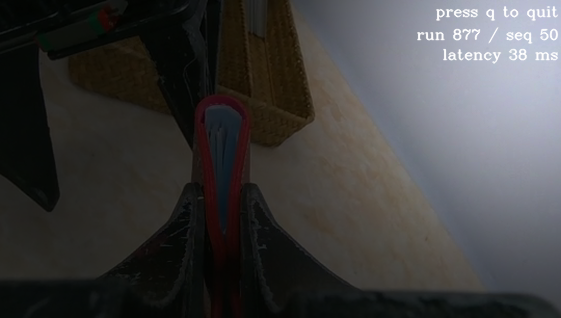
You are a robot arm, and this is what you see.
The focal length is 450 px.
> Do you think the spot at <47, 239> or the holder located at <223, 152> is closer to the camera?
The holder located at <223, 152> is in front.
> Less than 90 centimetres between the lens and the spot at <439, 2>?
yes
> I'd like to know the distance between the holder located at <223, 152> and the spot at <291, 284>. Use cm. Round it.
I'd say 8 centimetres.
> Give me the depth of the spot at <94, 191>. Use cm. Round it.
The spot at <94, 191> sits about 36 centimetres away.
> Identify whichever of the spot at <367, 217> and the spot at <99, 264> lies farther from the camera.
It's the spot at <367, 217>.
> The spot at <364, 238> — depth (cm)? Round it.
Depth: 57 centimetres.
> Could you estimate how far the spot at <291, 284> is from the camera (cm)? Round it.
About 8 centimetres.
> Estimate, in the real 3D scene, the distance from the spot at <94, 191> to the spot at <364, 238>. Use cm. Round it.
About 34 centimetres.
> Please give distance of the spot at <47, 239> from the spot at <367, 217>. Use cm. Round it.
Estimated: 40 centimetres.
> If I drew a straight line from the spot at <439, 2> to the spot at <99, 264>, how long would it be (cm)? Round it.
Looks like 55 centimetres.
